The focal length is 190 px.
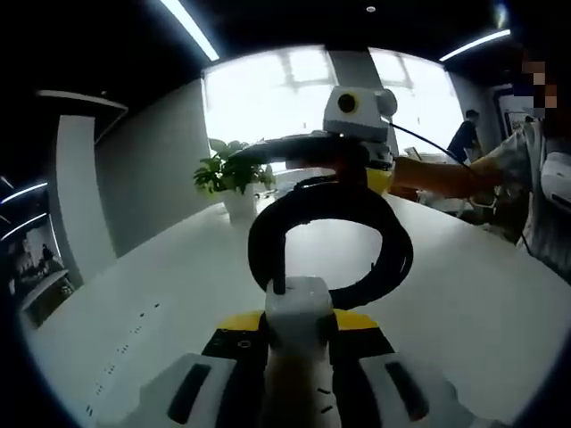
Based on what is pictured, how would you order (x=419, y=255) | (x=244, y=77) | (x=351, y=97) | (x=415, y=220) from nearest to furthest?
1. (x=351, y=97)
2. (x=419, y=255)
3. (x=415, y=220)
4. (x=244, y=77)

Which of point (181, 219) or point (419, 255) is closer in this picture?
point (419, 255)

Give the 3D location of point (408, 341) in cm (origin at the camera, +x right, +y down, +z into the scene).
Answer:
(9.5, 9.8, 11.4)

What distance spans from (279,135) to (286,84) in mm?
727

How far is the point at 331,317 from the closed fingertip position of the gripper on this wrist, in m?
0.038

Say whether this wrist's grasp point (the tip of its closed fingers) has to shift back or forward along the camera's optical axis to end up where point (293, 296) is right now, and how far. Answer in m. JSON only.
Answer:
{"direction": "back", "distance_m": 0.025}

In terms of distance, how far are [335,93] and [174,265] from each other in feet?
1.554

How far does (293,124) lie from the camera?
202.0 centimetres

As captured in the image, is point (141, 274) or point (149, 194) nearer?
point (141, 274)

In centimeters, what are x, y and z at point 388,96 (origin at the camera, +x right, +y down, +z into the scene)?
(11.4, -15.6, 16.9)

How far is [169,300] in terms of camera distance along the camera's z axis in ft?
0.770

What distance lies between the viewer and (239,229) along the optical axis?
577mm

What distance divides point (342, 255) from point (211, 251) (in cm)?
31.3

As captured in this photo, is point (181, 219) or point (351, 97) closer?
point (351, 97)

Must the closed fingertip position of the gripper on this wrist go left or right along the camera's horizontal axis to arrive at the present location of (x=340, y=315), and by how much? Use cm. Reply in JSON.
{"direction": "right", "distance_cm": 2.8}

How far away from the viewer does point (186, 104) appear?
177.6cm

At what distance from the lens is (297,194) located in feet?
0.313

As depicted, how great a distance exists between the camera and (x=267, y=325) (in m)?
0.094

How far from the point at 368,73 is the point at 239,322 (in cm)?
298.4

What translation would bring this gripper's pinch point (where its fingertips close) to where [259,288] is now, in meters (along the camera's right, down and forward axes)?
(-0.046, 0.037, 0.122)

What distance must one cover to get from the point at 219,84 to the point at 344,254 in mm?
2582

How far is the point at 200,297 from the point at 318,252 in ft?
0.678

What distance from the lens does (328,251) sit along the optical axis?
0.314 meters

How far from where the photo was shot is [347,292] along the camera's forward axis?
0.134 m

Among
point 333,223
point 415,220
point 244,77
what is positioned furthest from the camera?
point 244,77

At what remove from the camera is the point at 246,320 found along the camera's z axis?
90mm

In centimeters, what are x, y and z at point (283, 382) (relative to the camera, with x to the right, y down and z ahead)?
(-0.8, 11.4, 10.1)
